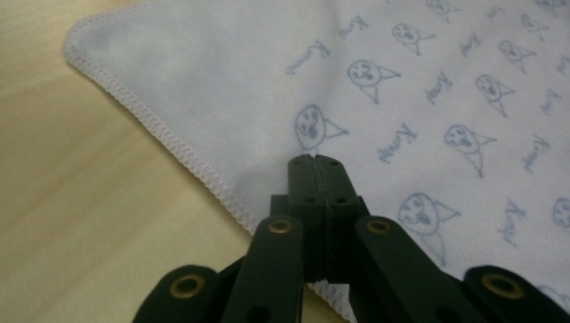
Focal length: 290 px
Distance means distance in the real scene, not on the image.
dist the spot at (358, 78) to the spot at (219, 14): 3.7 in.
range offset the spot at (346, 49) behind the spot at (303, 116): 1.6 in.
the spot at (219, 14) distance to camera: 7.0 in.
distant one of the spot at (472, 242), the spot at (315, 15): The spot at (315, 15).
